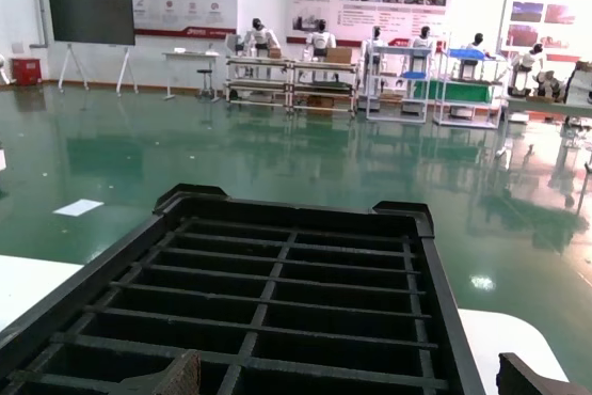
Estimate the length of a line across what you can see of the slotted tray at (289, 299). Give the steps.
True span ≈ 33.6 cm
Edges: (29, 310), (457, 310)
Span in pixels = 457 − 29 = 428 px
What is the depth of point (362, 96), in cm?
655.5
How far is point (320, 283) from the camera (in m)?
0.42
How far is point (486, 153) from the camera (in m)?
4.78
